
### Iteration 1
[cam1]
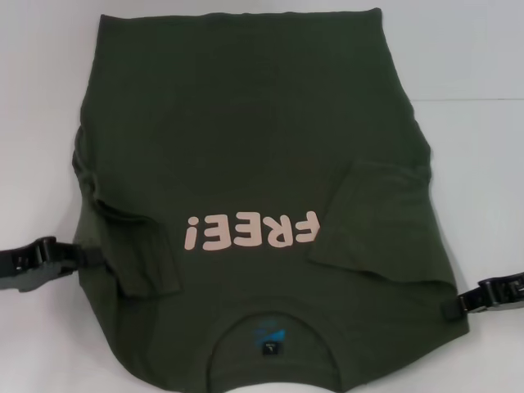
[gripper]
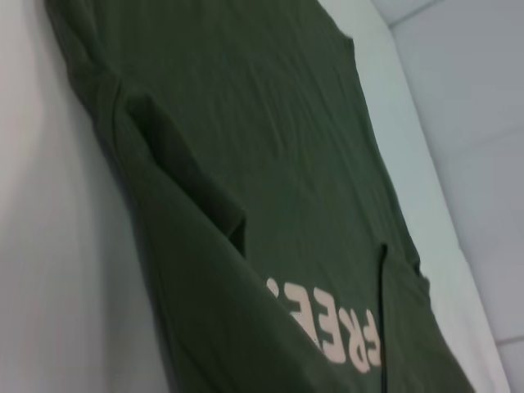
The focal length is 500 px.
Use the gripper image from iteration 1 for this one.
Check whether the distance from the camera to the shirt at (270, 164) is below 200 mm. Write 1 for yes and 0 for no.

0


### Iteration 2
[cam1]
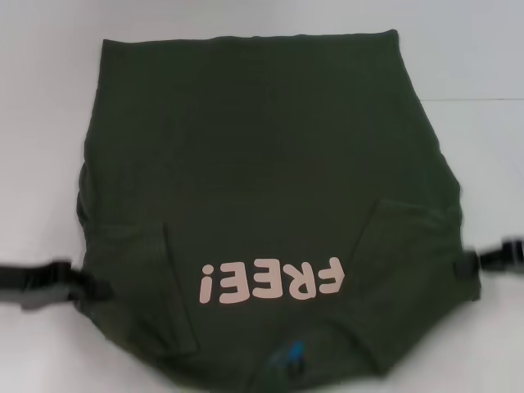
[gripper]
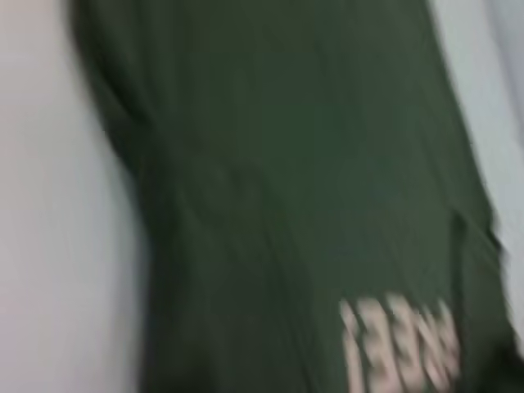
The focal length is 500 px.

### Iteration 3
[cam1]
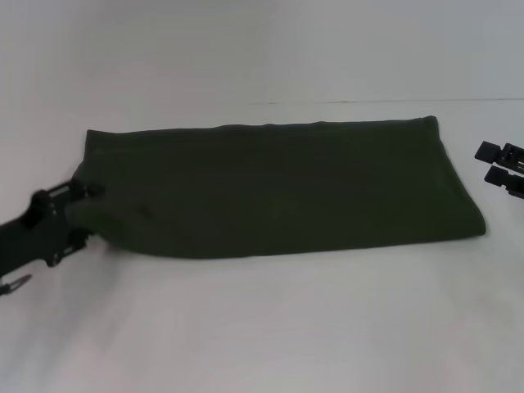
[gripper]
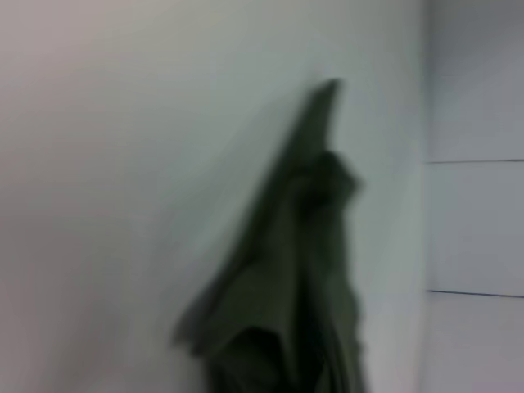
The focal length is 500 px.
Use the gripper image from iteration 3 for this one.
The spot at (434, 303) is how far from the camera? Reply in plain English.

I'd say 1199 mm.

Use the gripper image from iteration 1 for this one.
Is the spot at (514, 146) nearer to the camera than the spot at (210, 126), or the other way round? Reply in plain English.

The spot at (210, 126) is in front.

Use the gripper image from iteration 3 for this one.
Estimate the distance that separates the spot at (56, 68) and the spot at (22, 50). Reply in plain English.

About 10 mm apart.

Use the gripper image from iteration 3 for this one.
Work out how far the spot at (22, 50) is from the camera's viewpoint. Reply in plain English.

Approximately 113 mm.

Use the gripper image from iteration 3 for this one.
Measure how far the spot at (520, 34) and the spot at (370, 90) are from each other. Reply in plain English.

I get 452 mm.

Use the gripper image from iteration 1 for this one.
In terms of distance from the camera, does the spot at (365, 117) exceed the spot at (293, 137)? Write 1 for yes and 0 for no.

1

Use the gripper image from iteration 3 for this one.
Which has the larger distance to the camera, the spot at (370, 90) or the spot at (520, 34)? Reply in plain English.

Farther: the spot at (520, 34)

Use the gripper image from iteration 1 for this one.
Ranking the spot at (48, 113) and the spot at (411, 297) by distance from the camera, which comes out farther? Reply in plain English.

Farther: the spot at (411, 297)

